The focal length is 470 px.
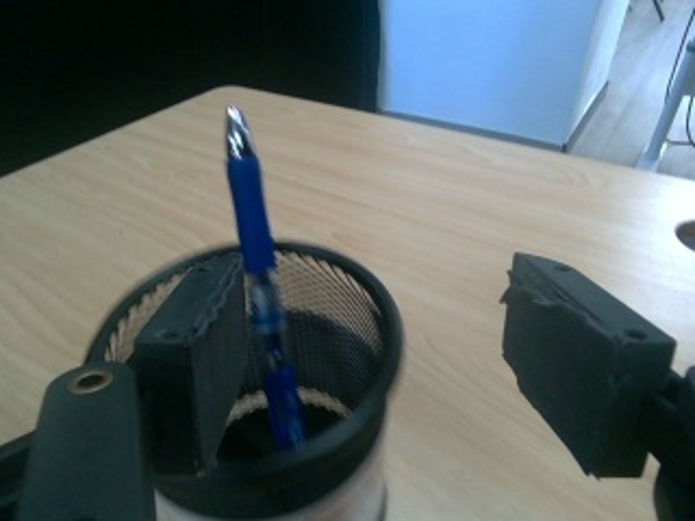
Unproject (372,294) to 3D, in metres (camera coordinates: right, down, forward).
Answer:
(0.008, 0.011, 0.148)

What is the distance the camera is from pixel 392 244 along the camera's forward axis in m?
0.331

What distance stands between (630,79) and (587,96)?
800mm

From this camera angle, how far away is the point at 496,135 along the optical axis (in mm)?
1797

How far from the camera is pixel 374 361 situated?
0.148m

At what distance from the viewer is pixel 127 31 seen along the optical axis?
110.8 centimetres

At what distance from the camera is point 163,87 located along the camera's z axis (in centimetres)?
124.1

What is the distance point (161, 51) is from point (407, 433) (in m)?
1.273

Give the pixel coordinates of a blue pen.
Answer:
(250, 205)

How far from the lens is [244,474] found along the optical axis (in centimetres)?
11.2

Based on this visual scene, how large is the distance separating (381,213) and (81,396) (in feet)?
1.024

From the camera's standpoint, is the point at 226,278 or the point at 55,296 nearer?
the point at 226,278

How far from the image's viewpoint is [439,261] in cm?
31.4

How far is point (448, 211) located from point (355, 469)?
25.8 centimetres

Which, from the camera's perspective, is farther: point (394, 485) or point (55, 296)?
point (55, 296)

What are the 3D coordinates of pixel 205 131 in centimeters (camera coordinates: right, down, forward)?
(-15.3, -13.9, 50.2)

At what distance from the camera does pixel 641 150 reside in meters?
1.754

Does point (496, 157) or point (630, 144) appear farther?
point (630, 144)
